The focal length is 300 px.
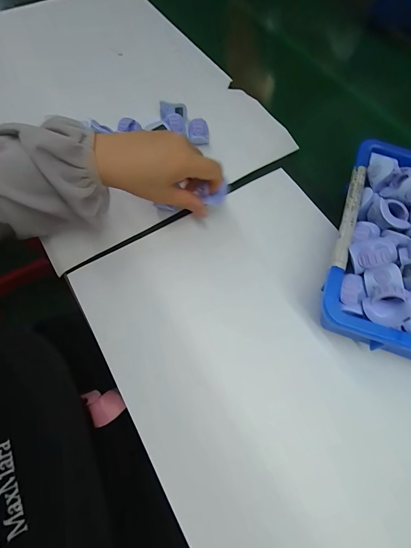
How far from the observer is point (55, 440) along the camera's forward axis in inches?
16.55

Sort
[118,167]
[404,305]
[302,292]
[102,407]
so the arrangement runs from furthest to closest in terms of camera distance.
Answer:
[302,292]
[102,407]
[118,167]
[404,305]

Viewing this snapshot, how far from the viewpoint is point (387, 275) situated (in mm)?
266

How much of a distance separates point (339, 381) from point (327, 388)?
0.064 feet

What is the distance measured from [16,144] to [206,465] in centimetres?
44.7

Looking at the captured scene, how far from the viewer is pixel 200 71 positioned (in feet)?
2.38

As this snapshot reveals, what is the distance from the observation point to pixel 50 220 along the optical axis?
1.049 ft

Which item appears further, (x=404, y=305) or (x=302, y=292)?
(x=302, y=292)

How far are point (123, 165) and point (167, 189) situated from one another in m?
0.05

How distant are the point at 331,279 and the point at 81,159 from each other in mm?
253

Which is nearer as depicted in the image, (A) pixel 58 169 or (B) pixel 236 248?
(A) pixel 58 169

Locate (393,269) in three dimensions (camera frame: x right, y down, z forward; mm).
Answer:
(173, -5, 265)

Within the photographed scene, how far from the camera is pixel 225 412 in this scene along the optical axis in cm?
43.7

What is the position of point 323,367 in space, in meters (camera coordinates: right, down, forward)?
(0.164, 0.129, 0.410)

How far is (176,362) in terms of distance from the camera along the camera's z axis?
1.467 feet

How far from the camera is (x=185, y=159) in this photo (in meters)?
0.29

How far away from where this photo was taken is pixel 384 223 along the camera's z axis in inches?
11.47

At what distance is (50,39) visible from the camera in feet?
2.52

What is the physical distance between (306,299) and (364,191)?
0.16 m

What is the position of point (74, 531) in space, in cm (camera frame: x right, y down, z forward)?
(-16.1, 31.8, 38.9)

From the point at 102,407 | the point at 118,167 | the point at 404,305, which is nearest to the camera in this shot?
the point at 404,305

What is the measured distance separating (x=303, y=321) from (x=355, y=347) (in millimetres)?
73

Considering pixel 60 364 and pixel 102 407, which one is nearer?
pixel 102 407
